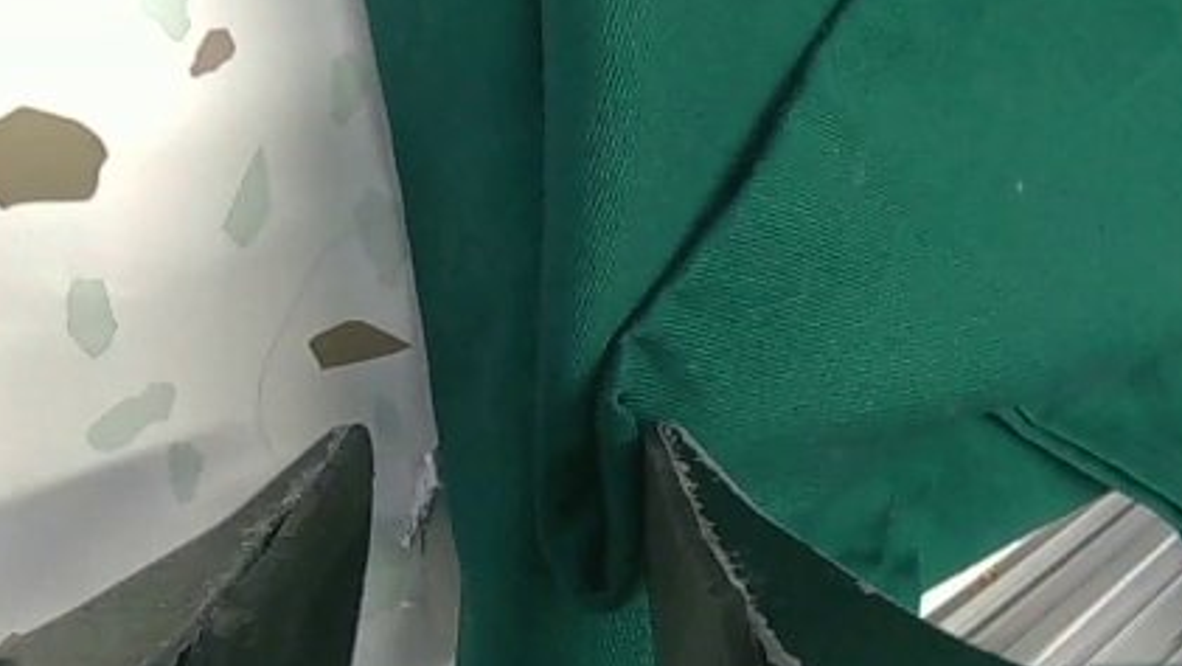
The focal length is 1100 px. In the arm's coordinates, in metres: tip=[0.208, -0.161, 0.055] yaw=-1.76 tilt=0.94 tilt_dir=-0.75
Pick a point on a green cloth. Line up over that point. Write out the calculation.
Green cloth: at (860, 29)
Where the gripper would land: (437, 411)
Offset right in the picture ≈ 0.060 m
Offset up in the picture ≈ 0.058 m
Picture right, in the arm's axes = (cos(yaw), sin(yaw)) = (cos(-1.76), sin(-1.76)) = (-0.188, -0.982)
Picture up, in the arm's axes = (-sin(yaw), cos(yaw)) = (0.982, -0.188)
Move = offset right * picture right + offset up * picture up = 0.060 * (-0.188, -0.982) + 0.058 * (0.982, -0.188) = (0.046, -0.070) m
New position = tip + move = (0.208, -0.161) + (0.046, -0.070) = (0.254, -0.231) m
Distance to move = sqrt(0.046^2 + (-0.070)^2) = 0.084 m
Lined up before the move (within 0.02 m)? 0.084 >= 0.02, so no
